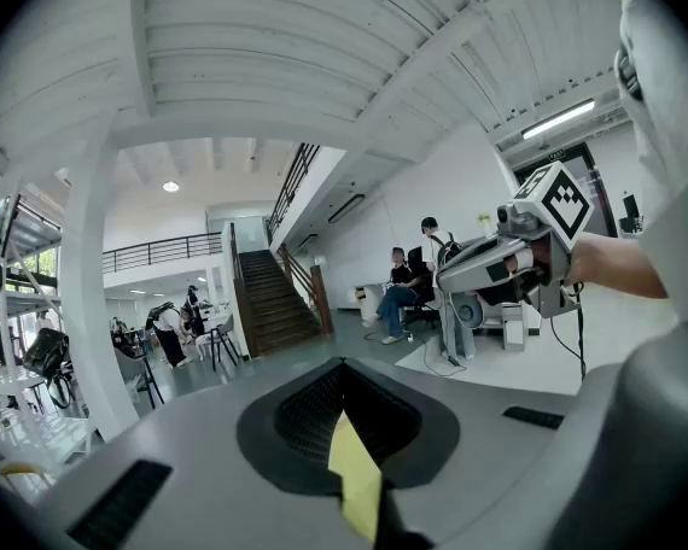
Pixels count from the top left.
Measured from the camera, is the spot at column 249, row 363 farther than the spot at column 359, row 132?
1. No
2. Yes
2. Yes
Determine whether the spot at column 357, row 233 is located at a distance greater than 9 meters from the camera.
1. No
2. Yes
1. No
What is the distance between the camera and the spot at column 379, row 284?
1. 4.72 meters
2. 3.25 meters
2. 3.25 meters
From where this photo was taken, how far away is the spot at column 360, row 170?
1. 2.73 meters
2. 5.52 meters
1. 2.73 meters
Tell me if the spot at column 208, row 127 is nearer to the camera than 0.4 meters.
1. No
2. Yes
1. No
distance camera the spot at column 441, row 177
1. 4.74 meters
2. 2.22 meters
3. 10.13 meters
2. 2.22 meters
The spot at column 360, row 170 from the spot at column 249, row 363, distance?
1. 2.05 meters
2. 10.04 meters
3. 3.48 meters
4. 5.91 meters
3. 3.48 meters
